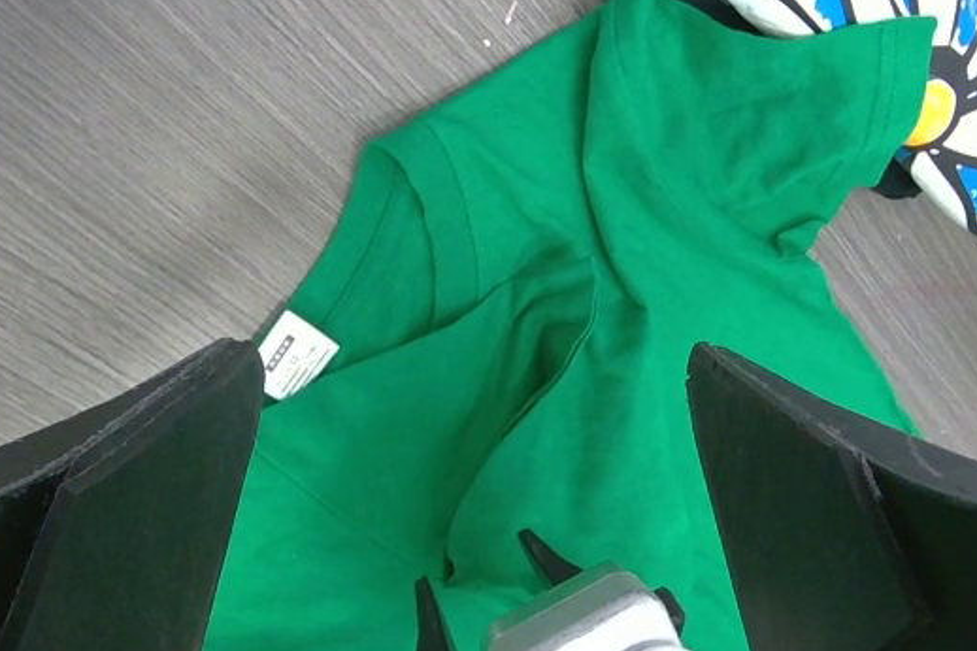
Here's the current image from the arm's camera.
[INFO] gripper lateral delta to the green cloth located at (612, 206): 6.0 cm to the right.
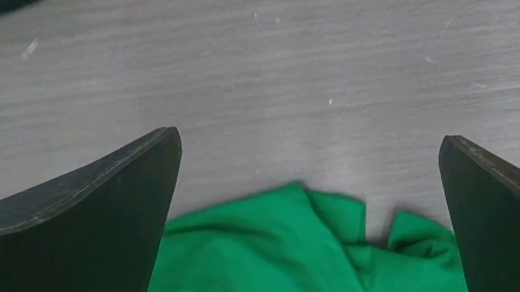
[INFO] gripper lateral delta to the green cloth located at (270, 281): 3.6 cm to the left.
